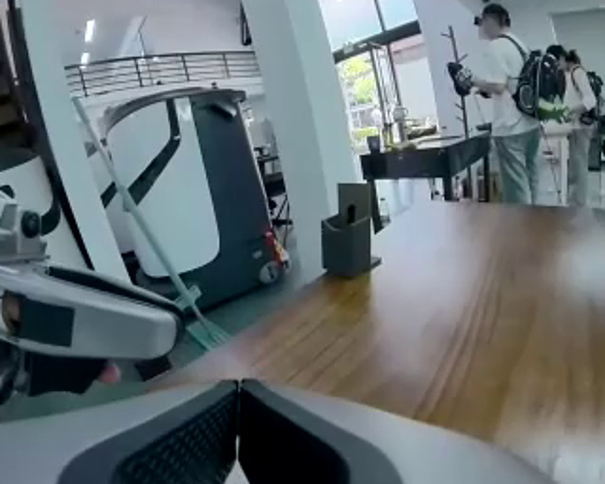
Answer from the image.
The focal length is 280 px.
| point [362, 165] or point [70, 159] in front | point [70, 159] |
| point [458, 27] depth from viewpoint | 14 ft |
| depth at point [314, 152] | 4 ft |
